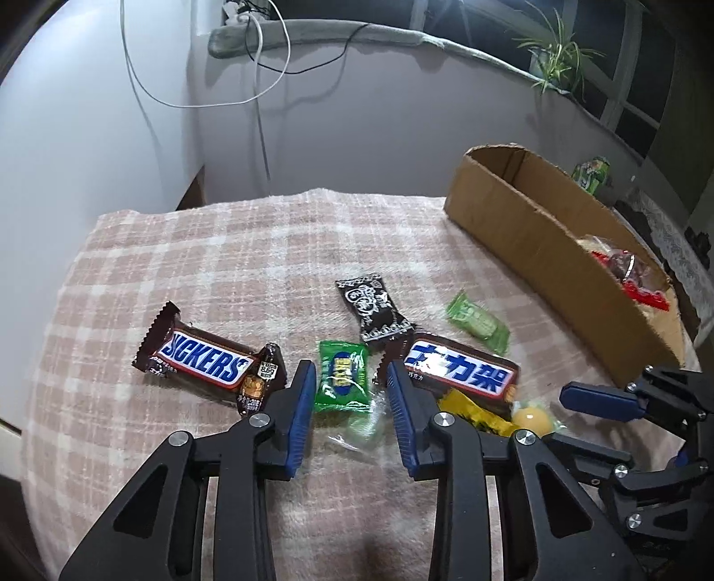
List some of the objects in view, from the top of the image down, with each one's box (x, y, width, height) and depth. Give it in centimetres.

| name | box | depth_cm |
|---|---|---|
| black candy wrapper | [336, 273, 77, 76] | 15.6 |
| green plastic package | [446, 290, 64, 65] | 15.9 |
| brown Snickers bar | [132, 302, 154, 114] | 11.2 |
| brown Snickers bar | [377, 330, 143, 90] | 12.1 |
| green plastic package | [314, 341, 57, 72] | 11.8 |
| yellow candy wrapper | [438, 388, 80, 49] | 10.9 |
| clear plastic candy wrapper | [327, 392, 62, 64] | 11.7 |
| round yellow candy | [512, 407, 43, 30] | 10.7 |

